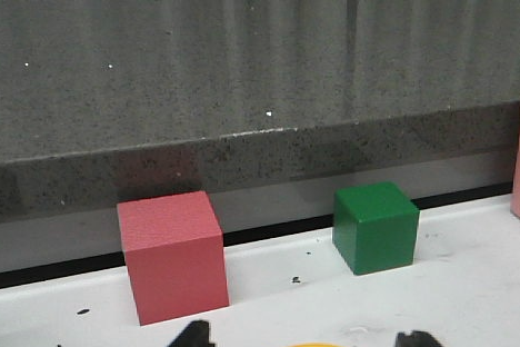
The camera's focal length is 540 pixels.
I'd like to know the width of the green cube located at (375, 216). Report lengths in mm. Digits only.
64
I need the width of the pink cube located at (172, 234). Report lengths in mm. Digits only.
59
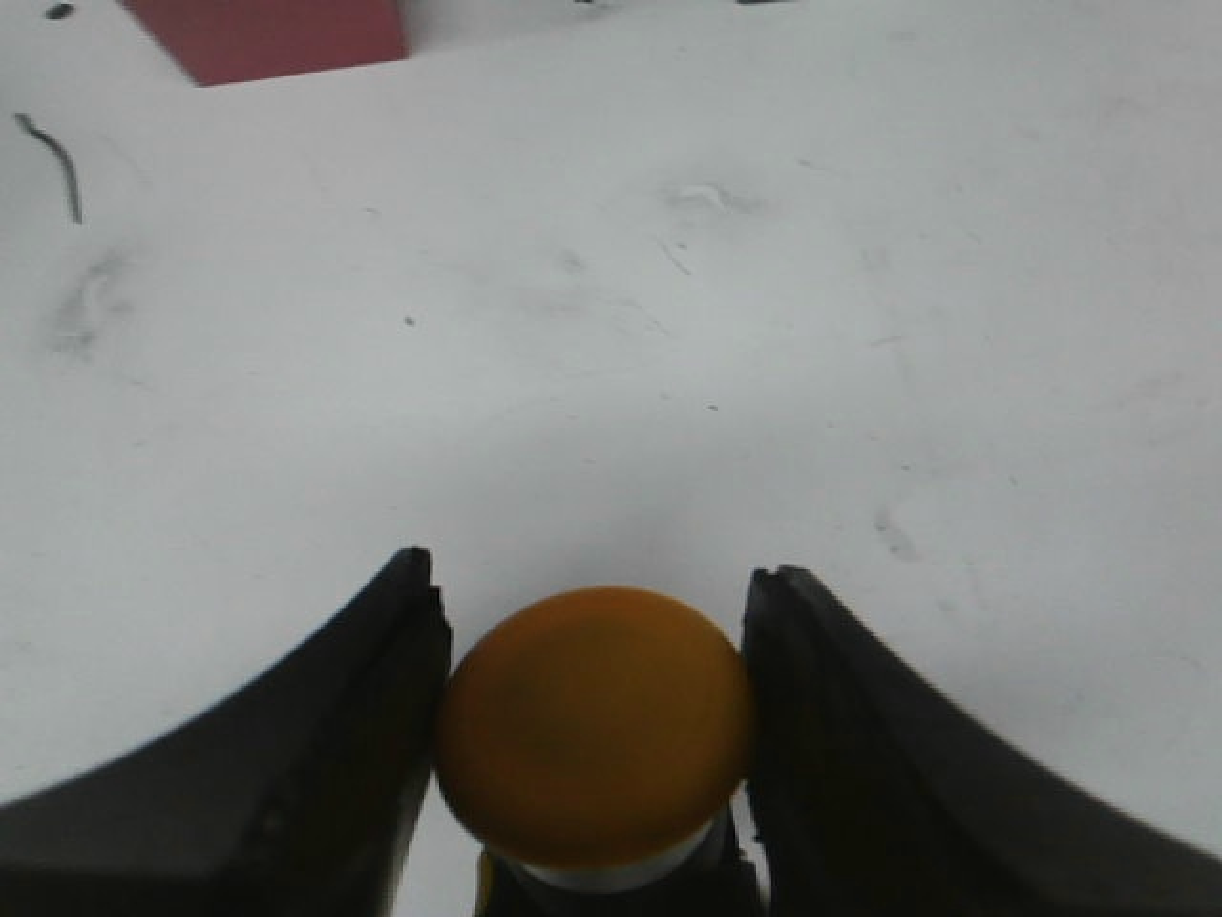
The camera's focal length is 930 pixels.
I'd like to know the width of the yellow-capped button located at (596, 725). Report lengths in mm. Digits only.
35
